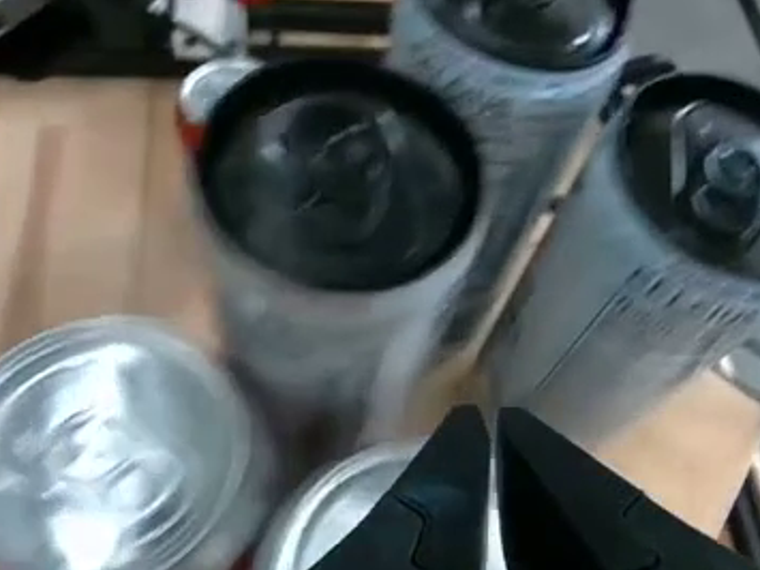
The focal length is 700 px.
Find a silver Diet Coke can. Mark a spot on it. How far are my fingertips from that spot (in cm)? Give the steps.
Where the fingertips would meet: pixel (506, 441), depth ≈ 10.9 cm
Silver Diet Coke can: pixel (337, 157), depth ≈ 12.9 cm
Ahead = object depth - fingertip depth = 12.9 - 10.9 = 2.0 cm
Right of the fingertips ≈ -2.9 cm
Down from the fingertips ≈ -4.9 cm
Total distance = sqrt(ahead^2 + right^2 + down^2) = sqrt(2.0^2 + (-2.9)^2 + (-4.9)^2) = 6.0 cm
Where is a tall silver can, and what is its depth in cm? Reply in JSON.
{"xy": [703, 223], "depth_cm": 13.6}
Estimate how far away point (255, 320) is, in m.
0.128
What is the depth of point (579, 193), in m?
0.152
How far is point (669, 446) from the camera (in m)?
0.284
